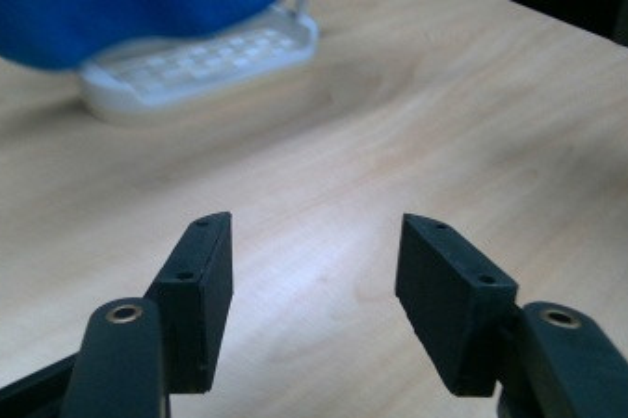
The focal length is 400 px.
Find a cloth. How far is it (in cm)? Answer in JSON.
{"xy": [95, 28], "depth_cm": 20.1}
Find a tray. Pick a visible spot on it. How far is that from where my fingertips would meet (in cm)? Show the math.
Where the fingertips would meet: at (311, 250), depth ≈ 11.4 cm
Tray: at (209, 69), depth ≈ 26.0 cm
Ahead = object depth − fingertip depth = 26.0 − 11.4 = 14.6 cm
Right of the fingertips ≈ -5.4 cm
Down from the fingertips ≈ -10.7 cm
Straight-line distance = √(ahead² + right² + down²) = √(14.6² + (-5.4)² + (-10.7)²) = 18.9 cm
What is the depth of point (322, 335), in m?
0.158
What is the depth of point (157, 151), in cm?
22.0
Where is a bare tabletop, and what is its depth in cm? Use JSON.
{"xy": [485, 140], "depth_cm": 26.1}
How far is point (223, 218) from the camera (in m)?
0.100
